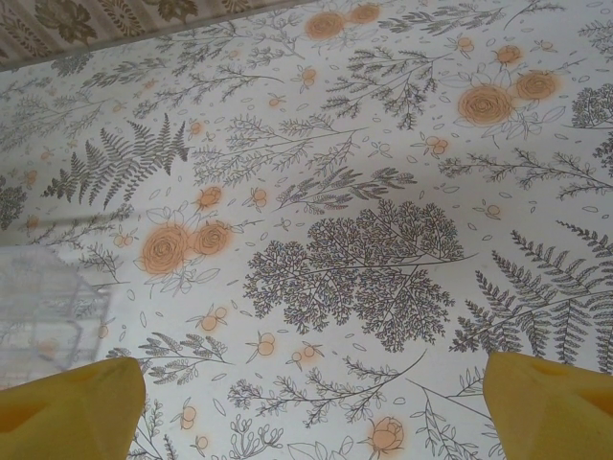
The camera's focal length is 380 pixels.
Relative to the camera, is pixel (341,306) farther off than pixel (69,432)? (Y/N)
Y.
